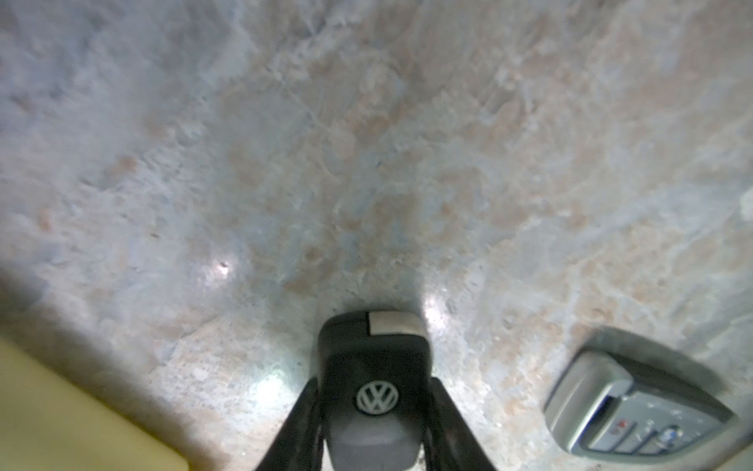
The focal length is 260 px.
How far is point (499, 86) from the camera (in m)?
0.061
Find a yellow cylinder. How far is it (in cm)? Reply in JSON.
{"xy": [61, 432], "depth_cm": 7.0}
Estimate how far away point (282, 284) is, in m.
0.078
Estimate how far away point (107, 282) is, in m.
0.074
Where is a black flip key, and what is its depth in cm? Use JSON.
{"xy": [375, 352], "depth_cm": 7.5}
